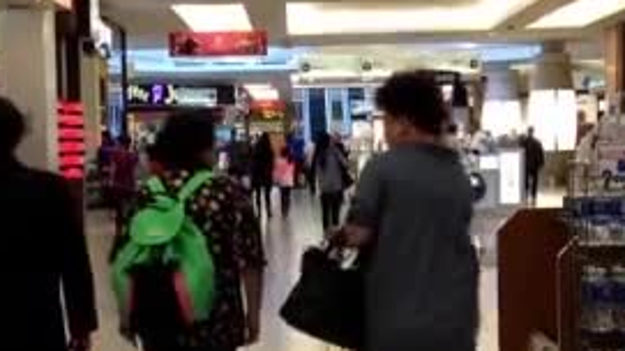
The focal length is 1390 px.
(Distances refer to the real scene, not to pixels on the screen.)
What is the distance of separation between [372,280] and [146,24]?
71.2ft

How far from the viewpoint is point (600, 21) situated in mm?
25153

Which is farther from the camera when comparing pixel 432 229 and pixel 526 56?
pixel 526 56

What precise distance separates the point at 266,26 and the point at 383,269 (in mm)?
20232

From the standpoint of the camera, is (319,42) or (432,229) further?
(319,42)

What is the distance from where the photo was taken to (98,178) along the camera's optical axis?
19.6m

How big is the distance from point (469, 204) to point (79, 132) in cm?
1285

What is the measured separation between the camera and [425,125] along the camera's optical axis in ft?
14.3

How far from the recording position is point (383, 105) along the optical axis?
438 cm

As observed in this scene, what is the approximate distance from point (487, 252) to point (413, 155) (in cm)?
1016

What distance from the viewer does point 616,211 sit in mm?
4363

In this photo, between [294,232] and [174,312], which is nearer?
[174,312]

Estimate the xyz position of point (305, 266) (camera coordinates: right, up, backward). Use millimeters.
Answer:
(-22, -287, -4359)

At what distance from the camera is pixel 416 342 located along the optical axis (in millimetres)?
4175

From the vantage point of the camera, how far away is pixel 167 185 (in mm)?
4294

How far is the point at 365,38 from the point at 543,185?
7.87 meters

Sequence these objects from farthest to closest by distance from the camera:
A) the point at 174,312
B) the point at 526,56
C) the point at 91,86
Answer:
the point at 526,56 > the point at 91,86 > the point at 174,312

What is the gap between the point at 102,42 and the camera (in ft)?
65.2

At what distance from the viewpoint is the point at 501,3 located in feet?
70.0

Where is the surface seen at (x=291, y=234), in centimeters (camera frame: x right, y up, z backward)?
(-29, -81, -1919)

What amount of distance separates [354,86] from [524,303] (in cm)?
4356

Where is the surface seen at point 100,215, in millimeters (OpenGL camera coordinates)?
(-3317, -629, -21565)

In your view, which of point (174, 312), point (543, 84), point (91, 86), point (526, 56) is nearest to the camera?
point (174, 312)
